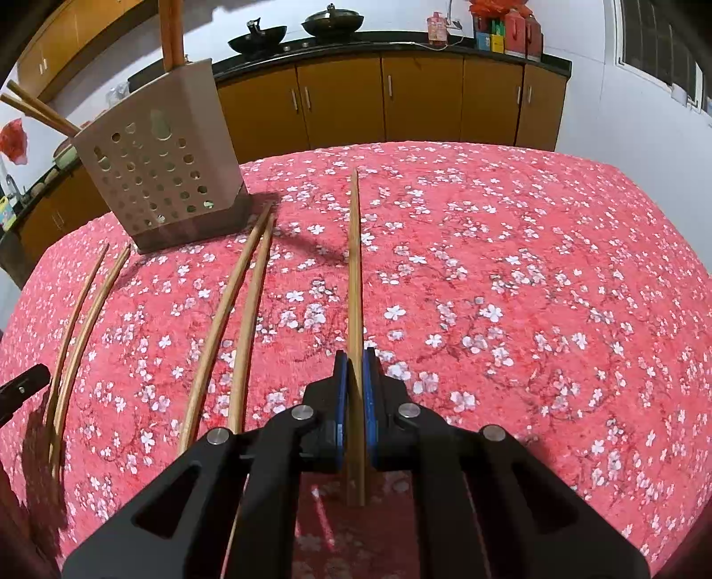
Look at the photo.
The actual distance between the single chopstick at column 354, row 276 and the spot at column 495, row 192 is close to 16.6 cm.
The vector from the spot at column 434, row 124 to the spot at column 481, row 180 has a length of 121.1 cm.
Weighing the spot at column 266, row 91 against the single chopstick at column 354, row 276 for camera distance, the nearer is the single chopstick at column 354, row 276.
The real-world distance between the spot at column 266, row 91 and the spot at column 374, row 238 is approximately 120.3 cm.
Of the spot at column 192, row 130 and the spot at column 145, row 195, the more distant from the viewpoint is the spot at column 145, row 195.
